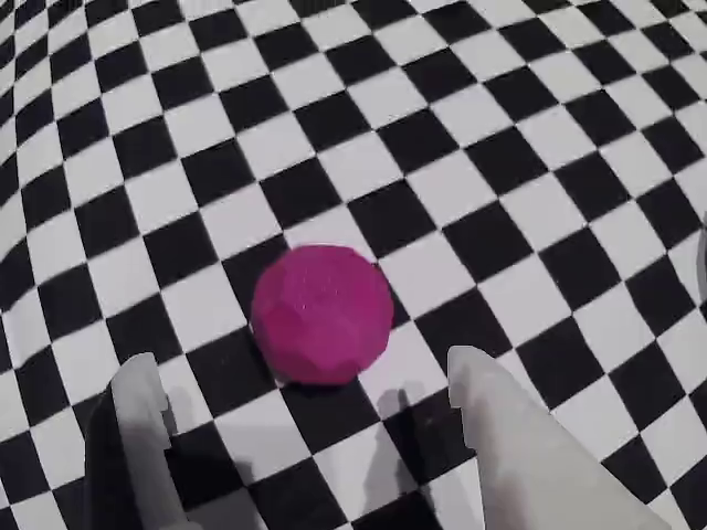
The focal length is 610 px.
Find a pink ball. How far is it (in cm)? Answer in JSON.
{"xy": [323, 303], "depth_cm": 13.1}
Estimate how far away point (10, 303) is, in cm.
15.9
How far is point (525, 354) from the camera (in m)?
0.159
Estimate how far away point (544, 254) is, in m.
0.170
